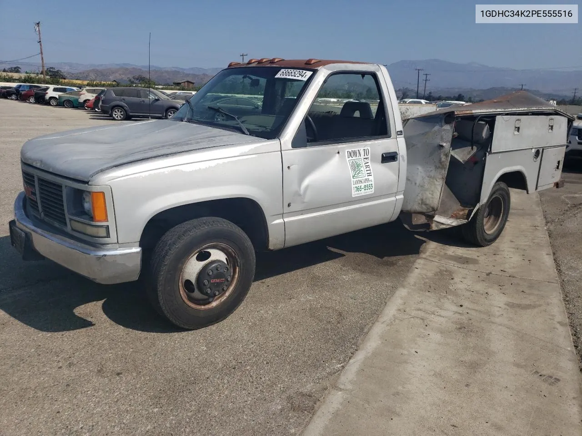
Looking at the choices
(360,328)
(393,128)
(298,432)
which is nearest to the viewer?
(298,432)

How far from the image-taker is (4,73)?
2618 inches

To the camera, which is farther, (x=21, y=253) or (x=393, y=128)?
(x=393, y=128)

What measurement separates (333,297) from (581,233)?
4346 mm

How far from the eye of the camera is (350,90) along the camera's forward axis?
4.81 metres

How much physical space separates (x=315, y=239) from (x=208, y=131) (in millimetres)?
1331

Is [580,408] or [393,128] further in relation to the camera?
[393,128]

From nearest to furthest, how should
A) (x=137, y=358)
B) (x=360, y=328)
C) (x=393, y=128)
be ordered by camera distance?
(x=137, y=358) → (x=360, y=328) → (x=393, y=128)

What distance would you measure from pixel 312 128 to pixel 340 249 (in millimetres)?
1981

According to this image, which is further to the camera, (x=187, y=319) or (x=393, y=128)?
(x=393, y=128)

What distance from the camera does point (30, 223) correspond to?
12.2ft

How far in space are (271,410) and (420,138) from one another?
130 inches

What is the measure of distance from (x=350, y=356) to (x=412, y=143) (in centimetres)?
255

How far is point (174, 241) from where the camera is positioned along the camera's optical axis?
3.40 meters

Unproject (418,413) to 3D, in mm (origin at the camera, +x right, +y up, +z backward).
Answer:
(766, -1183, -2951)

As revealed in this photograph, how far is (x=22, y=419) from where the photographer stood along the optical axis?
2.69 m

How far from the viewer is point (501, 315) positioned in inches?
171

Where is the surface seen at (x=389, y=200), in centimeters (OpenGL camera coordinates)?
(97, 17, -484)

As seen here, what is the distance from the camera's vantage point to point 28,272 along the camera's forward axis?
4.57 meters

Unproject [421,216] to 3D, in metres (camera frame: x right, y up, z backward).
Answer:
(1.39, 0.02, -5.20)

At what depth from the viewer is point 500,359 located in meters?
3.61

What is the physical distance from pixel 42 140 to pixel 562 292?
16.6 ft

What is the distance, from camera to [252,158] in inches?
145
